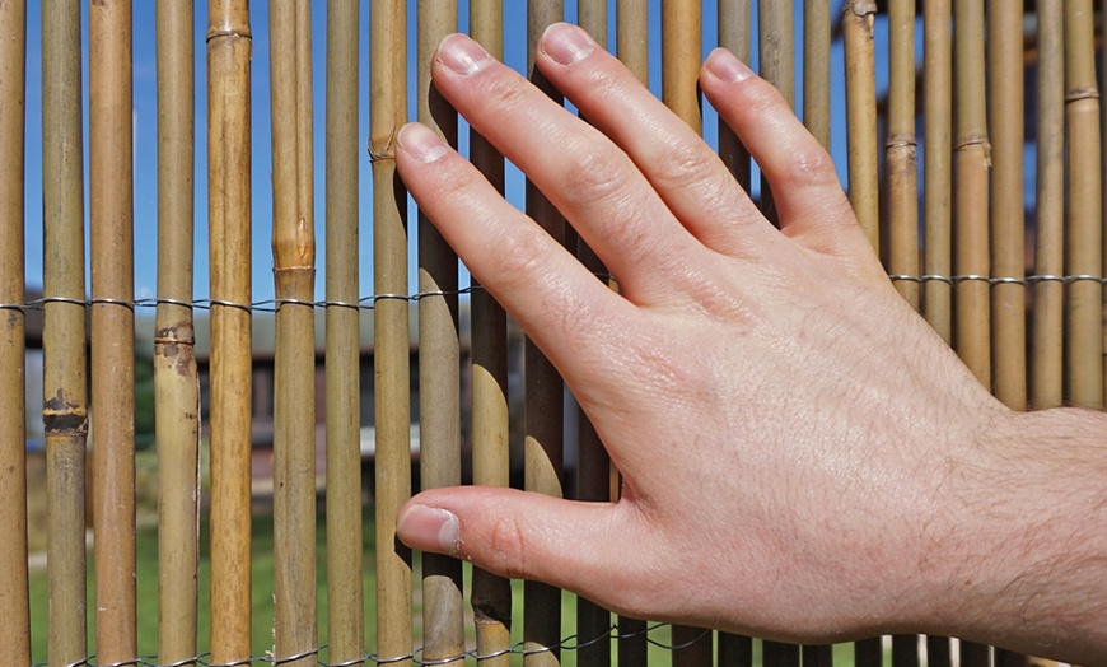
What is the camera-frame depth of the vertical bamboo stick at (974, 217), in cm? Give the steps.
Edges: (969, 0), (974, 374)
Real size parallel to the image plane ~ 11.6 cm
Size in the image = sqrt((974 - 969)**2 + (374 - 0)**2) = 374 px
Focal length ~ 1290 px
Distance from the camera = focal length * real size / size in the image = 1290 * 11.6 / 374 = 40.0 cm
